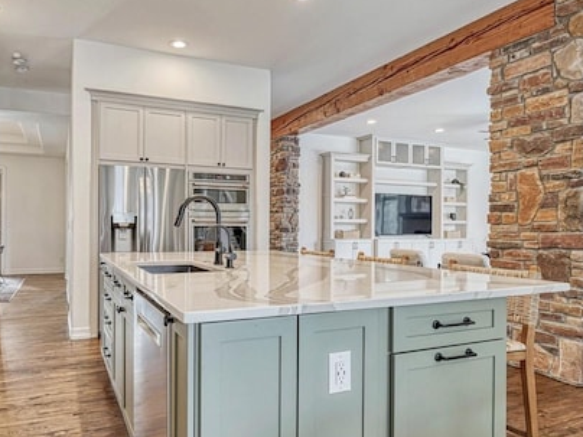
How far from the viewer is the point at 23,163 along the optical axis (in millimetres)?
9443

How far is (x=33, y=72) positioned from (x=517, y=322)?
5556 mm

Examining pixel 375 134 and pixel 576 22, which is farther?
pixel 375 134

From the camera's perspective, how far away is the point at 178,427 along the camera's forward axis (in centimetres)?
130

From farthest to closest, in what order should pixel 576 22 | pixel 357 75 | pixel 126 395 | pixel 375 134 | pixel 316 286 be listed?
pixel 375 134 → pixel 357 75 → pixel 576 22 → pixel 126 395 → pixel 316 286

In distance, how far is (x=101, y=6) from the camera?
11.9 ft

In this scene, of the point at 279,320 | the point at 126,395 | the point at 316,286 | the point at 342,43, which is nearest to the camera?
the point at 279,320

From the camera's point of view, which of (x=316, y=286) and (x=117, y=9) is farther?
(x=117, y=9)

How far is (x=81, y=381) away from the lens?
312 cm

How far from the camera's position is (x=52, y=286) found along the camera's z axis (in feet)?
25.0

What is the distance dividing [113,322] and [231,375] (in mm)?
1638

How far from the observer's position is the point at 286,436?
136 centimetres

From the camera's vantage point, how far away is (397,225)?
9.17 metres

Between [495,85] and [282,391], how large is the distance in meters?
3.62

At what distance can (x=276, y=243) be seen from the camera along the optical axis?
7731 mm

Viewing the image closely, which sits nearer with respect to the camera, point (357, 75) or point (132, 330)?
point (132, 330)

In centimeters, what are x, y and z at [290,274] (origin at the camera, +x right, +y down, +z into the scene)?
(-1, 26, 210)

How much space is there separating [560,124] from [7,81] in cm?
603

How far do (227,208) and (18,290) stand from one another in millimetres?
4512

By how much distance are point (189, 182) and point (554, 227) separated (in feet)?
10.9

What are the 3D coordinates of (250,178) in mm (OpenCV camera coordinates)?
(-495, -466, 5234)

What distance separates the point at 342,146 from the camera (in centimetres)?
892

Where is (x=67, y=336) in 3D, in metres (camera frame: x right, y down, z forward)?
(-2.23, 1.18, 4.28)
